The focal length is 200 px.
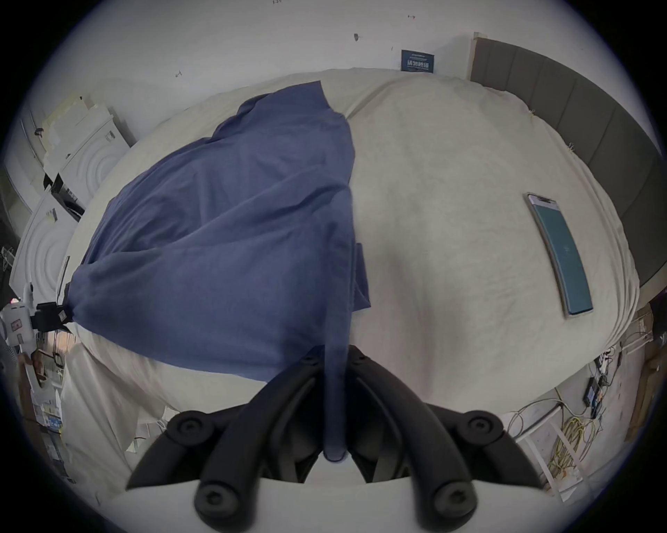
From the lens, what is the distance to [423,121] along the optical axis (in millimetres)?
234

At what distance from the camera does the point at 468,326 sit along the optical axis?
0.385ft

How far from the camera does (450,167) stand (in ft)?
0.608

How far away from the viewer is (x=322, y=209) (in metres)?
0.174

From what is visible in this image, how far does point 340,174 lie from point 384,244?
0.297 ft

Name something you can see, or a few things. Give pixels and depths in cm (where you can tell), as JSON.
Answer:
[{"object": "dark headboard", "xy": [595, 118]}, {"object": "shirt", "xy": [224, 231], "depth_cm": 17.2}, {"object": "phone", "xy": [559, 252]}]

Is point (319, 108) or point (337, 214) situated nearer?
point (337, 214)

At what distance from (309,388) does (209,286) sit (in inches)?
5.69

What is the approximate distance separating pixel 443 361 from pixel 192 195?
31.1 centimetres

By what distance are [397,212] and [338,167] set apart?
0.082 m

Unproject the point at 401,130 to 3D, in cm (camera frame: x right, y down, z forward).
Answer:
(9.5, -18.9, 22.2)

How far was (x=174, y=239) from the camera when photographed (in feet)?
0.615

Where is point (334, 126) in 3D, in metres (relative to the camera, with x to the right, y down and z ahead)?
(0.002, -0.189, 0.224)

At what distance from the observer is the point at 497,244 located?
5.64 inches

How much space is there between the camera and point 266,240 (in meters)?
0.169

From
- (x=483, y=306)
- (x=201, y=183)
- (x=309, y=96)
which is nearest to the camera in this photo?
(x=483, y=306)

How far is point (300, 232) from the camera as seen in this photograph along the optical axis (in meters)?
0.172

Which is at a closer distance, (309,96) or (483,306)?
(483,306)
